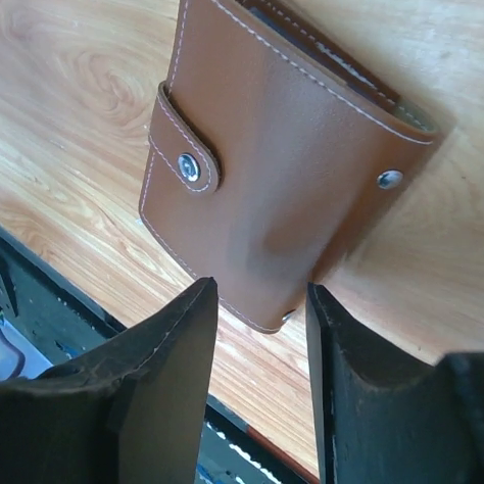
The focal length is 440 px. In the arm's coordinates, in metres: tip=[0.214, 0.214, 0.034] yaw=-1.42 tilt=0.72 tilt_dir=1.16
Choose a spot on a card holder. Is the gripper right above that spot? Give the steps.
Card holder: pixel (289, 141)
Spot straight below the gripper: (270, 281)
Error right in the image ≈ 0.010 m
Error up in the image ≈ 0.052 m
Image right, in the arm's axes = (cos(yaw), sin(yaw)) = (cos(-1.42), sin(-1.42)) = (0.150, -0.989)
Image up, in the arm's axes = (-sin(yaw), cos(yaw)) = (0.989, 0.150)
Move = error right × image right + error up × image up = 0.010 × (0.150, -0.989) + 0.052 × (0.989, 0.150) = (0.053, -0.002) m
Goal = tip + move = (0.214, 0.214) + (0.053, -0.002) = (0.267, 0.212) m
Length of the move = √(0.053² + (-0.002)²) = 0.053 m
Lined up (within 0.02 m)? 0.053 ≥ 0.02, so no
